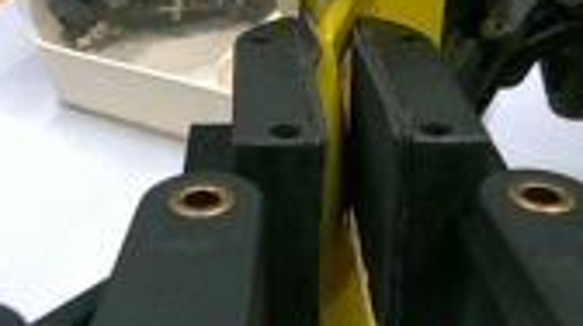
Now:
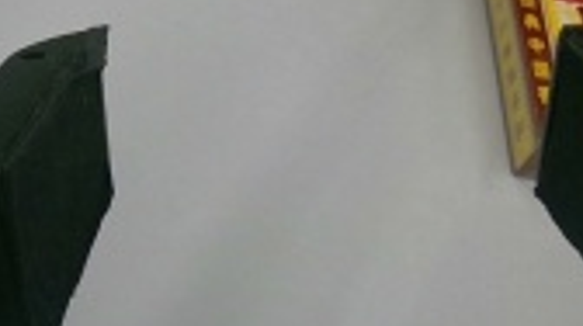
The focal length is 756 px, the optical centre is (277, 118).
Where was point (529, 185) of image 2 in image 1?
out of view
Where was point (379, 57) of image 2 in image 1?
hidden
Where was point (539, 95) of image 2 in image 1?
hidden
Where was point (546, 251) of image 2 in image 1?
out of view
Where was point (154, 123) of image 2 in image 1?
out of view
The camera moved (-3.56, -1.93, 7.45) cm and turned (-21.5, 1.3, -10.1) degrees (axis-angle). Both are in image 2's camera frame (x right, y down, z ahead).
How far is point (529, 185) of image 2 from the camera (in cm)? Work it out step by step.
Same point in image 1: out of view, so can't triangulate
Depth by eye ≈ 26.3 cm
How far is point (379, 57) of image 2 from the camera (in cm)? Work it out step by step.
Same point in image 1: hidden, so can't triangulate
Depth by eye ≈ 28.6 cm
